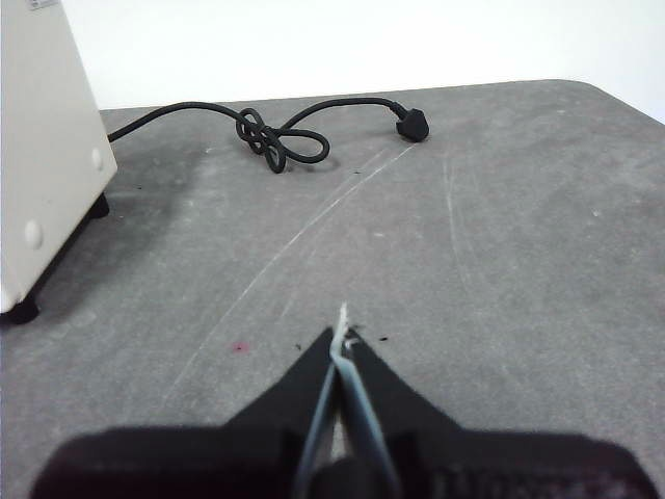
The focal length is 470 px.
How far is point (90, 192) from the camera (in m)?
0.38
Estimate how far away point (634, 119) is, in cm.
56.6
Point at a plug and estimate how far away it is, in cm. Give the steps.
Pixel: (411, 127)
Edges: (404, 117), (426, 136)
Apparent size = √((426 - 404)² + (136 - 117)²) = 29 px
True size ≈ 3.4 cm
Depth = focal length × true size / apparent size = 470 × 3.4 / 29 = 55.1 cm
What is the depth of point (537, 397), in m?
0.25
